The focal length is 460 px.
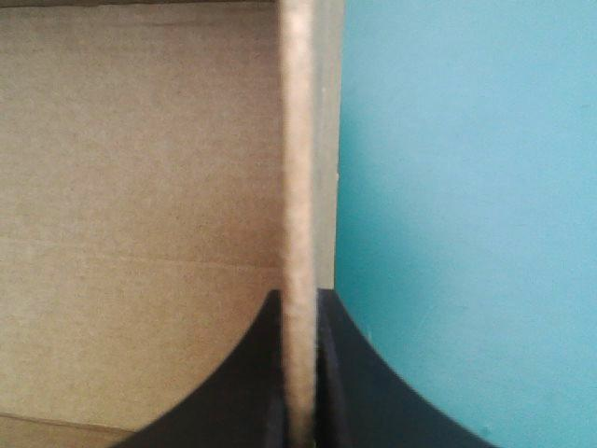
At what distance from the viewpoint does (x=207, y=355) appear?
189 millimetres

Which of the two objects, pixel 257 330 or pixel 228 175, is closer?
pixel 257 330

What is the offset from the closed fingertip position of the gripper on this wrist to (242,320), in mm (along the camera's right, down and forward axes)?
(-23, 15, 62)

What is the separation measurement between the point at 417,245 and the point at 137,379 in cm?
14.8

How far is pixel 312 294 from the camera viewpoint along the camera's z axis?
3.24 inches

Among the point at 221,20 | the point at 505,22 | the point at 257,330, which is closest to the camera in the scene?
the point at 257,330

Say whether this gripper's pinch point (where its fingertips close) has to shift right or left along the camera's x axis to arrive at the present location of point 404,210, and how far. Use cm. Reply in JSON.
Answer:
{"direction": "right", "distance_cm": 5.5}

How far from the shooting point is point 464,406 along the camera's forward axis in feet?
0.80

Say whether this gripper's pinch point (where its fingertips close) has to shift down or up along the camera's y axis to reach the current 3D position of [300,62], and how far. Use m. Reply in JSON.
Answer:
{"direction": "up", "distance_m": 0.055}

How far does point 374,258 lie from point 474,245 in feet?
0.17

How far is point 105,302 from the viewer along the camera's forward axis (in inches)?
7.53

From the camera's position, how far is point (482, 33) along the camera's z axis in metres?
0.23

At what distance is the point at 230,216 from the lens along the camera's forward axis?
178 mm

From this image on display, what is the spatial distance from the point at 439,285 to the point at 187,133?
0.499ft

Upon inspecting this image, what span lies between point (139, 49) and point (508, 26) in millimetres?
176

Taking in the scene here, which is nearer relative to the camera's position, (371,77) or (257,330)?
(257,330)

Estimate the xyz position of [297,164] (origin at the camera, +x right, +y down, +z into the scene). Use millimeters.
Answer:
(0, -6, 76)

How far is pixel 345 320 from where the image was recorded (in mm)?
100

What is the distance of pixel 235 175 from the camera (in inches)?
6.85

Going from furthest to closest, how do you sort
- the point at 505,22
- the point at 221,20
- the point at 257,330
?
the point at 505,22
the point at 221,20
the point at 257,330

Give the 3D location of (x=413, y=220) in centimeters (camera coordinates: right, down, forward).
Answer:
(6.1, 1.0, 24.3)

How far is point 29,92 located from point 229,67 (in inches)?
3.19

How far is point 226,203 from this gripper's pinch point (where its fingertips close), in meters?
0.07

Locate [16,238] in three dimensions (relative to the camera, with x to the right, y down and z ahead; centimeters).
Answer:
(-11.5, 1.5, 19.1)

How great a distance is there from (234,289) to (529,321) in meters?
0.15

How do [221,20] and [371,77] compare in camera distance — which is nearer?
[221,20]

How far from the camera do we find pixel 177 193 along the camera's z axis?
0.18 m
